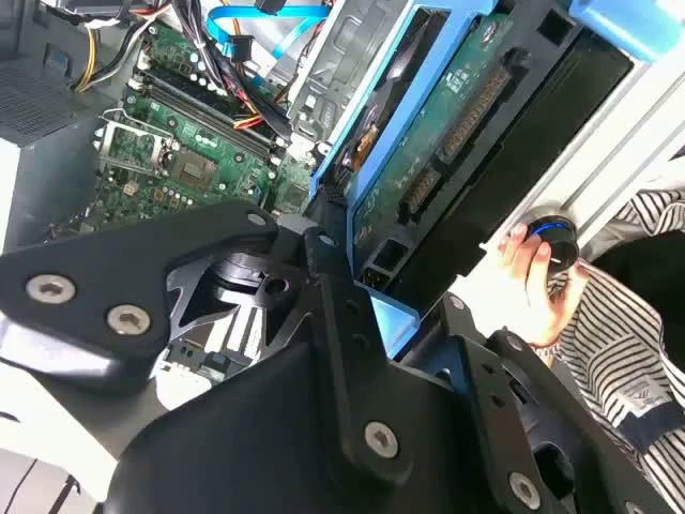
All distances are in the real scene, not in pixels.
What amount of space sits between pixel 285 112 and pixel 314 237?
0.910ft

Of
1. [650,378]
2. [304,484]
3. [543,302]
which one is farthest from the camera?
[650,378]

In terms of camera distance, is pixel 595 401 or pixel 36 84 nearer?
pixel 36 84

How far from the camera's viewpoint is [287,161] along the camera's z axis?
1.493 ft

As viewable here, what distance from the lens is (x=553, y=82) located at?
0.316 ft

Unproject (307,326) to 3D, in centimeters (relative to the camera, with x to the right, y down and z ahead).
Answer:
(-0.7, 1.5, 9.1)

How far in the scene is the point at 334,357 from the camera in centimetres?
7.4

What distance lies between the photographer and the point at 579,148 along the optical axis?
1.505 feet

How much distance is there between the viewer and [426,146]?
4.51 inches

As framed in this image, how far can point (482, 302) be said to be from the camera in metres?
0.567

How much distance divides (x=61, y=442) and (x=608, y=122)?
1.732 feet

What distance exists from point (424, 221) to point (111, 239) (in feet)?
0.249

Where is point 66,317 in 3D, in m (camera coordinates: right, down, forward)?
(-0.040, 0.009, 0.061)

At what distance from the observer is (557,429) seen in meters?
0.094

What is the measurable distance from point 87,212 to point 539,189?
20.64 inches

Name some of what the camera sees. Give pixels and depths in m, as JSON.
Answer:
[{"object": "motherboard", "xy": [181, 162], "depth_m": 0.457}, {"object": "disk", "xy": [450, 139], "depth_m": 0.108}, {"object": "black-and-blue knob", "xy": [553, 241], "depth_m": 0.463}, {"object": "striped sleeve", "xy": [630, 353], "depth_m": 0.708}]

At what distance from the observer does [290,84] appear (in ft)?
1.198

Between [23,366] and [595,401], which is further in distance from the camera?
[595,401]
